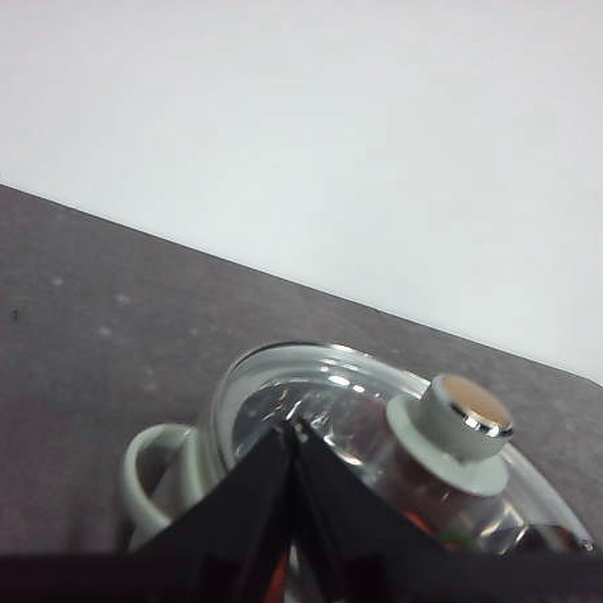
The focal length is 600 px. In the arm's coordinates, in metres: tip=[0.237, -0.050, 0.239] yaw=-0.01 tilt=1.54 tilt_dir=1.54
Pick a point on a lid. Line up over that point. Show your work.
Lid: pixel (387, 450)
Going straight down, the gripper lands: below the image
Gap right in the image ≈ 0.090 m
Gap up in the image ≈ 0.142 m
Image right, in the arm's axes = (cos(yaw), sin(yaw)) = (cos(-0.01), sin(-0.01)) = (1.000, -0.010)
Image up, in the arm's axes = (-sin(yaw), cos(yaw)) = (0.010, 1.000)
Move = gap right · image right + gap up · image up = 0.090 · (1.000, -0.010) + 0.142 · (0.010, 1.000) = (0.091, 0.141) m
Goal = tip + move = (0.237, -0.050) + (0.091, 0.141) = (0.328, 0.091) m
Distance to move = √(0.091² + 0.141²) = 0.168 m
Lined up already (within 0.02 m)? 0.168 ≥ 0.02, so no
